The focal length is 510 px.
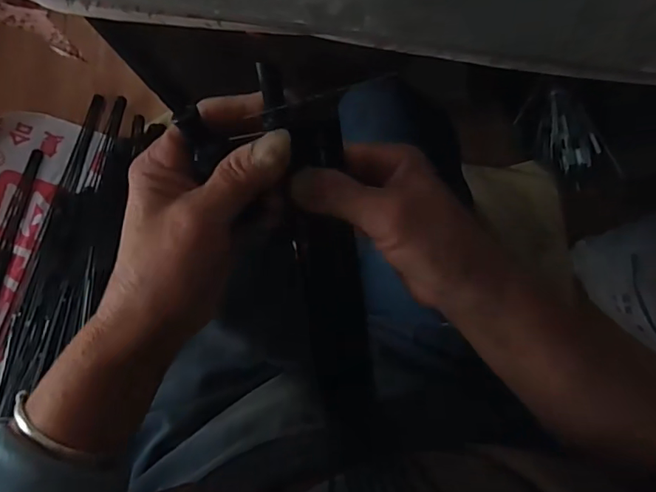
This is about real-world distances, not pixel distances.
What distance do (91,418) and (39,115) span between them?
3.345ft

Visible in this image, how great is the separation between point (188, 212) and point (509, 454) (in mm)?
189

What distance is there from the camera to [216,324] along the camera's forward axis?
44.2 centimetres

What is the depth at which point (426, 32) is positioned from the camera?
310 mm

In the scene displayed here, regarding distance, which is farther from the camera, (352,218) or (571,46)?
(571,46)

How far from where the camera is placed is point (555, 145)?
43.17 inches

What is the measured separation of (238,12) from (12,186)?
973 millimetres

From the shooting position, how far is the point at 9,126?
1.050 m

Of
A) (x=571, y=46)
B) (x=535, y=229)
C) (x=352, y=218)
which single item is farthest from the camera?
(x=535, y=229)

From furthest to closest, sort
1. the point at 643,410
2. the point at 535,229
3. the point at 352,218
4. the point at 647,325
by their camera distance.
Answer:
the point at 535,229 → the point at 647,325 → the point at 643,410 → the point at 352,218

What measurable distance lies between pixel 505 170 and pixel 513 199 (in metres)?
0.070

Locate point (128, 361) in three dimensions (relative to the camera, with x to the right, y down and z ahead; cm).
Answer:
(-9.3, 5.2, 24.6)

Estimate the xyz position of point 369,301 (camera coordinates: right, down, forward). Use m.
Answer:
(0.036, 0.046, 0.459)

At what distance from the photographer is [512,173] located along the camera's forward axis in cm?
111.4

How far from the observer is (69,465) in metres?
0.241

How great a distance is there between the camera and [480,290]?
0.261 m

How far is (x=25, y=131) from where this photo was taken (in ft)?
3.467

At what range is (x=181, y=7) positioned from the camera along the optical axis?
12.13 inches

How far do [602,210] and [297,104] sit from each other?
1.018 metres

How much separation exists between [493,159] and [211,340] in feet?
2.906

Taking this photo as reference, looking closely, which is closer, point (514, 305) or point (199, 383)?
point (514, 305)

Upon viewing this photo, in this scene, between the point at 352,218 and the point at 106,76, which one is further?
the point at 106,76

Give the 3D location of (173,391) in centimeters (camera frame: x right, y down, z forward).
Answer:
(-12.6, 11.5, 43.1)
